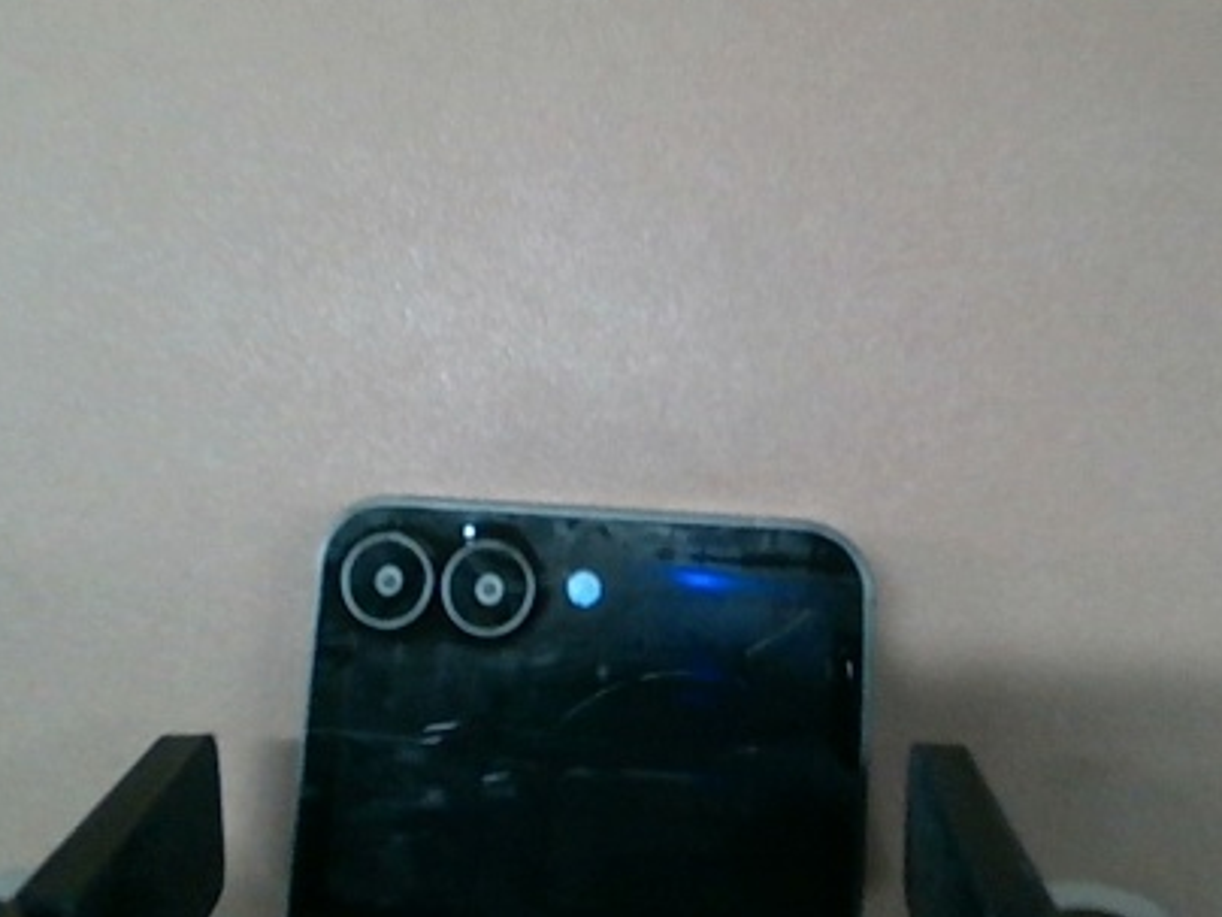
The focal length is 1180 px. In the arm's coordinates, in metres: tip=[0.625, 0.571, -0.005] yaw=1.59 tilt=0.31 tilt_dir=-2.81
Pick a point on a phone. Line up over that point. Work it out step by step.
Phone: at (573, 785)
Spot straight below the gripper: (574, 772)
Gap right in the image ~ 0.001 m
Gap up in the image ~ 0.001 m
Image right, in the arm's axes = (cos(yaw), sin(yaw)) = (cos(1.59), sin(1.59)) = (-0.019, 1.000)
Image up, in the arm's axes = (-sin(yaw), cos(yaw)) = (-1.000, -0.019)
Move = gap right * image right + gap up * image up = 0.001 * (-0.019, 1.000) + 0.001 * (-1.000, -0.019) = (-0.001, 0.001) m
Goal = tip + move = (0.625, 0.571) + (-0.001, 0.001) = (0.624, 0.572) m
Length of the move = sqrt((-0.001)**2 + 0.001**2) = 0.001 m
Lined up already (within 0.02 m)? 0.001 < 0.02, so yes
